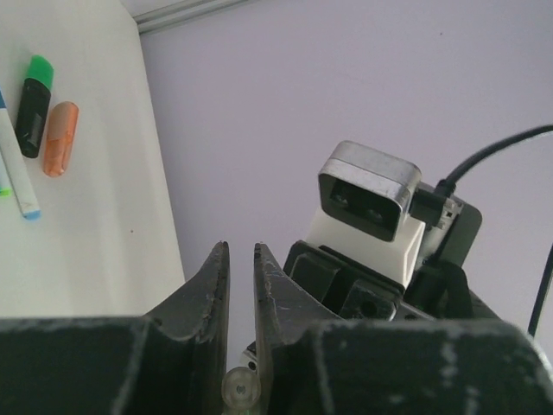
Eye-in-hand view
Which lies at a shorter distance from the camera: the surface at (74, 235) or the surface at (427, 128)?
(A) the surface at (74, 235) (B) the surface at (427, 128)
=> (A) the surface at (74, 235)
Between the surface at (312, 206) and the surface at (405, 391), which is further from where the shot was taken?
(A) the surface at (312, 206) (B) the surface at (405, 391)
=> (A) the surface at (312, 206)
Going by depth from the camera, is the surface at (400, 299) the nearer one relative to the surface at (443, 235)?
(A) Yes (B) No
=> (A) Yes
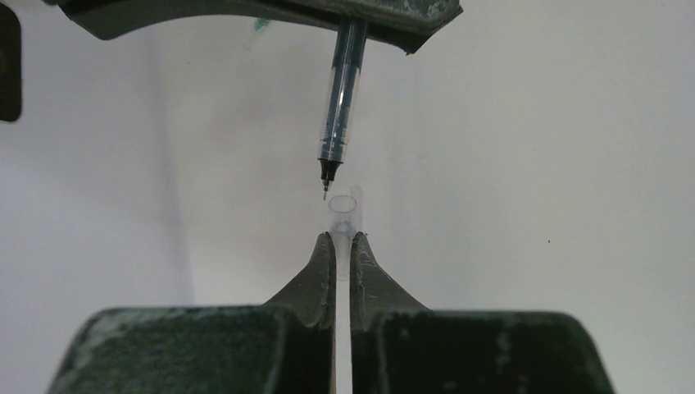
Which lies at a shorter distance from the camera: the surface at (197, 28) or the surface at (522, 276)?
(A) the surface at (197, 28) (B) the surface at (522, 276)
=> (B) the surface at (522, 276)
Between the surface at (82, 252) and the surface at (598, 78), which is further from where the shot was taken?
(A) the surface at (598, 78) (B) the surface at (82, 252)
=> (B) the surface at (82, 252)
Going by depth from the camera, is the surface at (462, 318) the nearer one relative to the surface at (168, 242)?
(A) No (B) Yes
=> (B) Yes
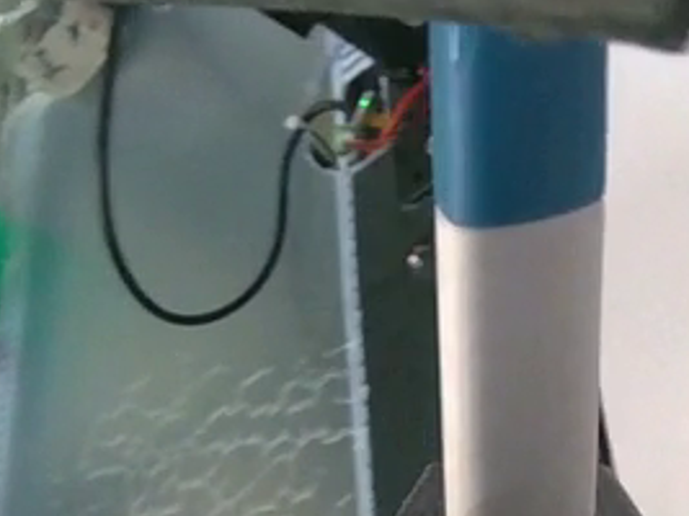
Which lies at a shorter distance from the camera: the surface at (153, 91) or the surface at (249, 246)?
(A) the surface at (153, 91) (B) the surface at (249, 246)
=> (B) the surface at (249, 246)
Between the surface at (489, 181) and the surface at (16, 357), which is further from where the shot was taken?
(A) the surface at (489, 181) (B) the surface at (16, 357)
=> (B) the surface at (16, 357)
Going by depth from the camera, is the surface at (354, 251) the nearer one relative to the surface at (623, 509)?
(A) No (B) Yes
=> (A) No
